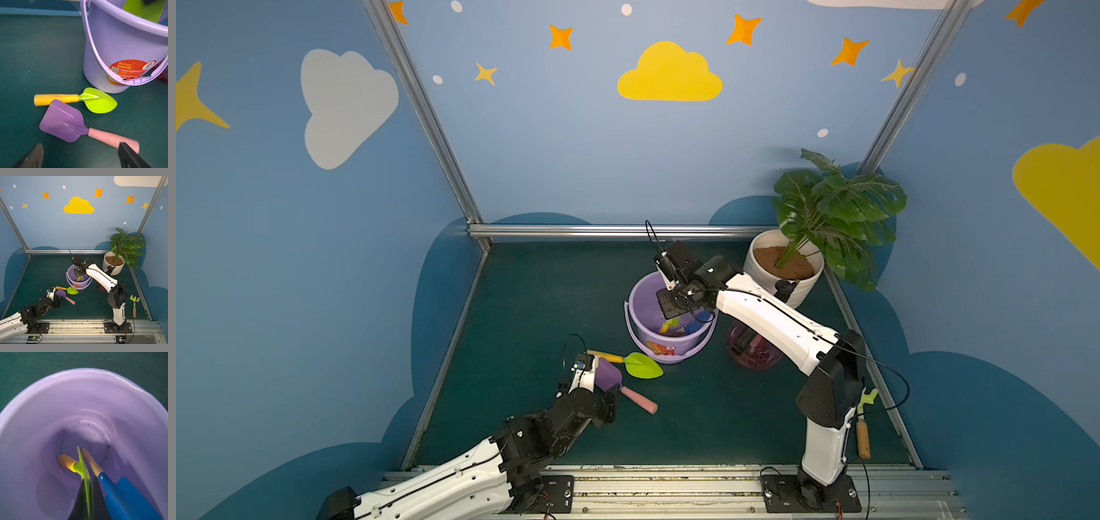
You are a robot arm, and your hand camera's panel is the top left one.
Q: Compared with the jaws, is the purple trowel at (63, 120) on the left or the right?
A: left
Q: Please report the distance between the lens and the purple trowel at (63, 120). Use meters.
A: 0.203
